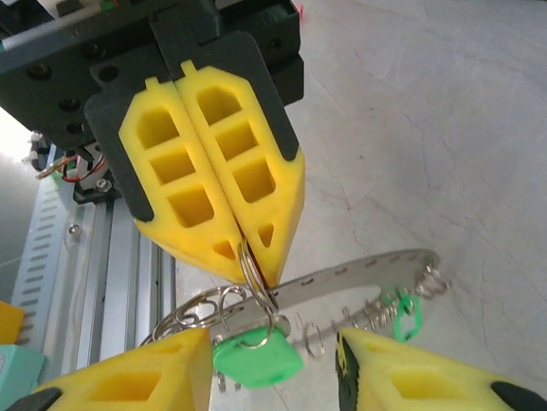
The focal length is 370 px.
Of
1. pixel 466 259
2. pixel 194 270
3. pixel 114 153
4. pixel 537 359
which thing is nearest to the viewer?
pixel 114 153

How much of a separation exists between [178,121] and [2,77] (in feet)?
0.170

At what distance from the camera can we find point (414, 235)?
0.285 meters

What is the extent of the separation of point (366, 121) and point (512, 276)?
7.02 inches

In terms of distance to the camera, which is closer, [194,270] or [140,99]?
[140,99]

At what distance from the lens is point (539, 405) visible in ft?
0.190

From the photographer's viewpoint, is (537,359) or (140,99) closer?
(140,99)

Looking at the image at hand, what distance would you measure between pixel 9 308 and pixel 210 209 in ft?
0.913

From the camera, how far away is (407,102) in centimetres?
35.9

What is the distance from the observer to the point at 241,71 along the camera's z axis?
0.106 meters

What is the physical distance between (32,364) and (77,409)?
0.885 ft

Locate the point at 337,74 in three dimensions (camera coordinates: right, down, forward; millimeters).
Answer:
(69, -139, 398)

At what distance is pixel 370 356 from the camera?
0.074m

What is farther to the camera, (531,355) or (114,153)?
(531,355)

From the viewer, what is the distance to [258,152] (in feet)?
0.339

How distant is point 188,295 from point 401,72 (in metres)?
0.300

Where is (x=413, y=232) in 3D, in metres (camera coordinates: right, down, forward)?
(0.107, 0.020, 0.286)

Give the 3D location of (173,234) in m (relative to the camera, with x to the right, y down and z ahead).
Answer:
(-0.027, 0.008, 0.100)

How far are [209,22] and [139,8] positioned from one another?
0.072ft

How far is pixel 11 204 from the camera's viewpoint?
37.9 cm

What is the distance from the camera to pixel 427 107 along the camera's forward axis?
35.1 cm

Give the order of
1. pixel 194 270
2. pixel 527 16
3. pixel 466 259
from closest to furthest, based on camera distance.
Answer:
pixel 466 259 < pixel 194 270 < pixel 527 16

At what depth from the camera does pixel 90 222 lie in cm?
34.8
